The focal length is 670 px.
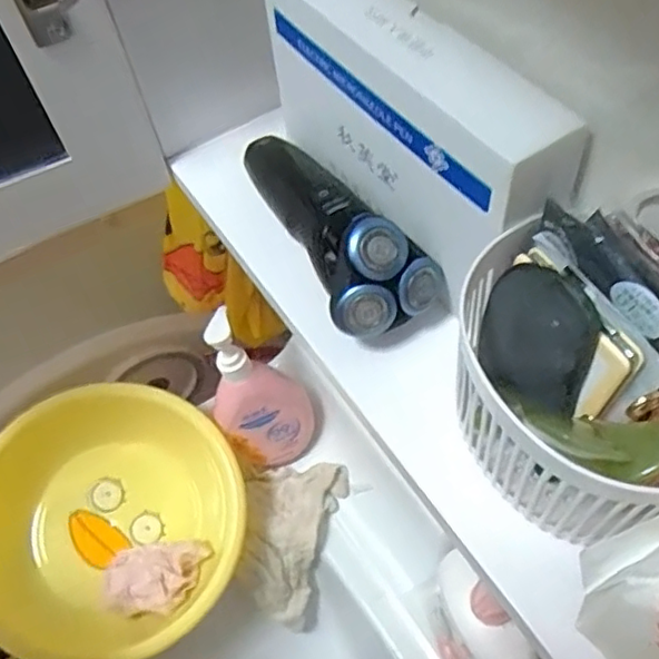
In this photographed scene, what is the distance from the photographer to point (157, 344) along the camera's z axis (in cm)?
74.9

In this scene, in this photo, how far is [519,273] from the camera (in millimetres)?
260

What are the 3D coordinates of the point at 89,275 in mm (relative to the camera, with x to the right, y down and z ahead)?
(-299, -68, 841)

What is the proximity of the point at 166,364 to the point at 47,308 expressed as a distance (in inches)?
7.25

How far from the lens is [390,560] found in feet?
2.412

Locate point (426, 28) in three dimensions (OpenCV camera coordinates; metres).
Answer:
(0.043, -0.134, 0.290)

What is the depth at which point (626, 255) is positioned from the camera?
235 millimetres

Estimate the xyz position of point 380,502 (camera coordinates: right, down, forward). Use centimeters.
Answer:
(5.7, 19.3, 75.3)

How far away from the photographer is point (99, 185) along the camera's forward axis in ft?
1.355

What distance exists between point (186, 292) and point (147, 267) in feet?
0.342

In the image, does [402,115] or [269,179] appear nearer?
[402,115]

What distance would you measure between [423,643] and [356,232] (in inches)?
17.56

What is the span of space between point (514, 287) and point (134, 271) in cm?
66.9

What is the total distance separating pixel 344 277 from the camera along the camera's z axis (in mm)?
312

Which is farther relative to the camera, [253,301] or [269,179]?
[253,301]

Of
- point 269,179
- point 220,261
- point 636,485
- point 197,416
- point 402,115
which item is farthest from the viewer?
point 220,261

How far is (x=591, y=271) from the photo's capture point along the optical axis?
248 millimetres

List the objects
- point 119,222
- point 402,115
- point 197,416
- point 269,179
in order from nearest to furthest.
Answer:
point 402,115, point 269,179, point 197,416, point 119,222

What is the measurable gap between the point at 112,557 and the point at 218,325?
9.63 inches

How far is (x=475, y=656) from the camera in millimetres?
487

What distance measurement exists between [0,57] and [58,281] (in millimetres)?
521

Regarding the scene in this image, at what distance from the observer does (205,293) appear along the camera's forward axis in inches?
30.02

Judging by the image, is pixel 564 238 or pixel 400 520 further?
pixel 400 520
